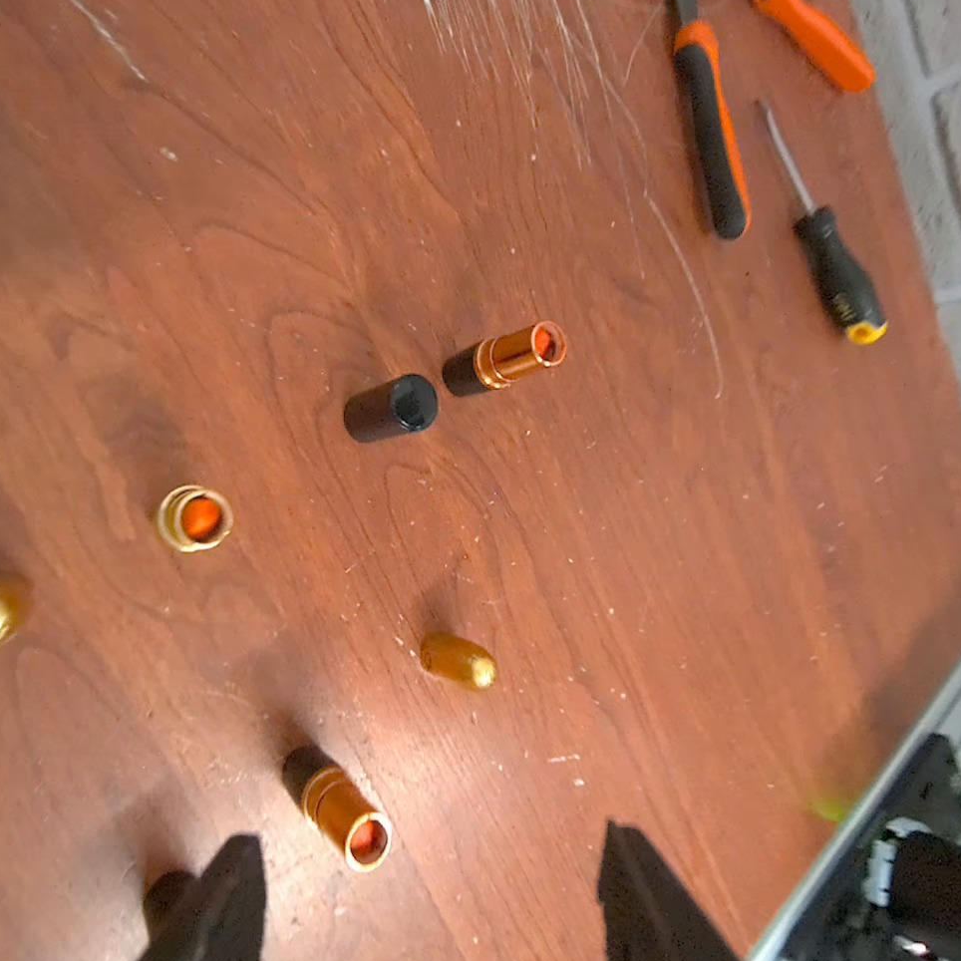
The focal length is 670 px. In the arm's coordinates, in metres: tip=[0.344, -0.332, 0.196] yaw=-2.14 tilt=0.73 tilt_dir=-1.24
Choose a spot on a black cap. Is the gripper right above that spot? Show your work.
Black cap: pixel (386, 411)
Going straight down, the gripper lands at: (211, 653)
Offset right in the image ≈ 0.052 m
Offset up in the image ≈ 0.083 m
Image right, in the arm's axes = (cos(yaw), sin(yaw)) = (cos(-2.14), sin(-2.14)) = (-0.539, -0.842)
Image up, in the arm's axes = (-sin(yaw), cos(yaw)) = (0.842, -0.539)
Move = offset right × image right + offset up × image up = 0.052 × (-0.539, -0.842) + 0.083 × (0.842, -0.539) = (0.042, -0.089) m
New position = tip + move = (0.344, -0.332) + (0.042, -0.089) = (0.386, -0.421) m
Length of the move = √(0.042² + (-0.089)²) = 0.098 m
Lined up (within 0.02 m)? 0.098 ≥ 0.02, so no
